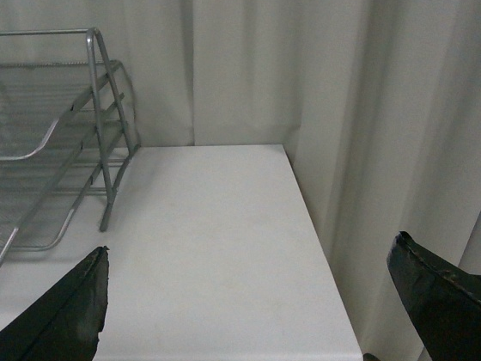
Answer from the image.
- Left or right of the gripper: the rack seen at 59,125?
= left
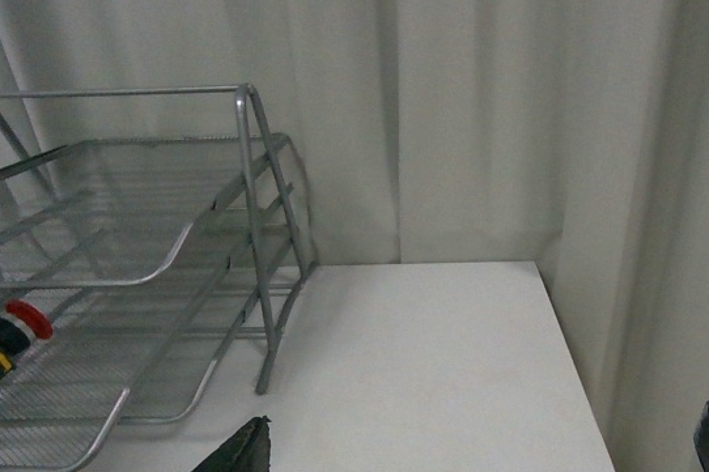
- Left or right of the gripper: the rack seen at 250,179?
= left
